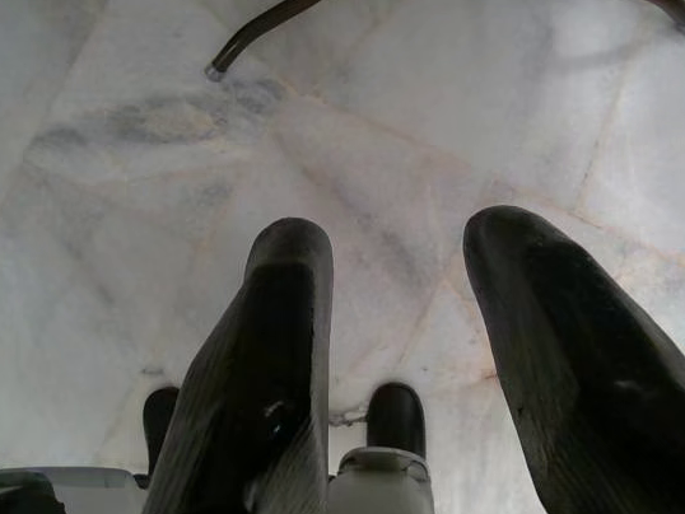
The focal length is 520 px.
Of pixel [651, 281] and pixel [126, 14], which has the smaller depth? pixel [651, 281]
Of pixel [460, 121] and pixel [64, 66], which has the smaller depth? pixel [460, 121]
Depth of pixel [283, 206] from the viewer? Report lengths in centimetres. 69.8
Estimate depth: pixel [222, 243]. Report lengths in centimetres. 70.6
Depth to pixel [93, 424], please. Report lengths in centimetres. 70.9
